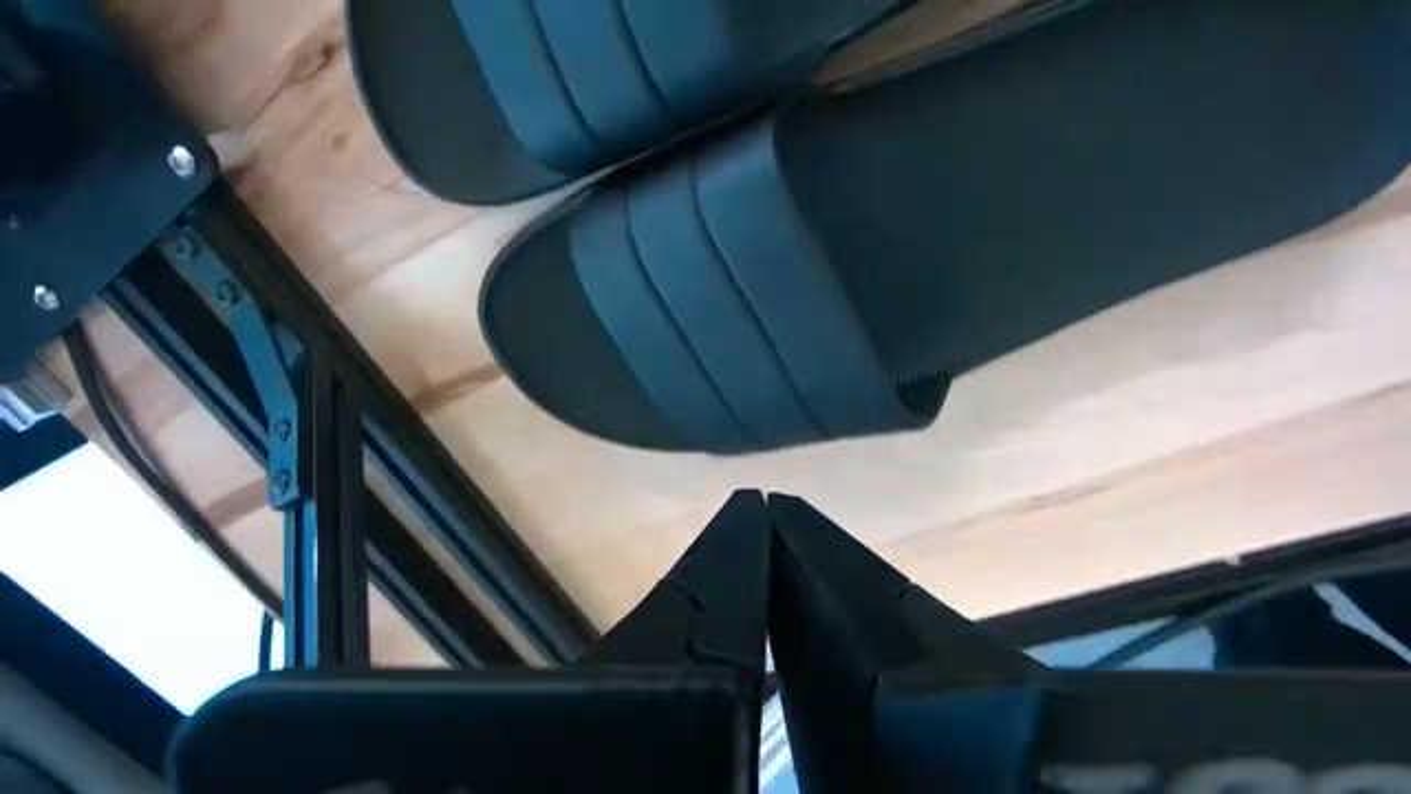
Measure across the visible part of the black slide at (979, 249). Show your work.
Real size ~ 8.7 cm
Endpoints: (910, 71), (1017, 347)
Apparent size = sqrt((1017 - 910)**2 + (347 - 71)**2) = 296 px
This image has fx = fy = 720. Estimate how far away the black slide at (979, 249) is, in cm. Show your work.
Depth = focal length * real size / apparent size = 720 * 8.7 / 296 = 21.2 cm
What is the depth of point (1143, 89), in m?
0.182
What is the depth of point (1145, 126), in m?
0.186
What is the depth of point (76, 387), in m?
0.339
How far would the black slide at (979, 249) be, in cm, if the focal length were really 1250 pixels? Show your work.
Depth = focal length * real size / apparent size = 1250 * 8.7 / 296 = 36.7 cm
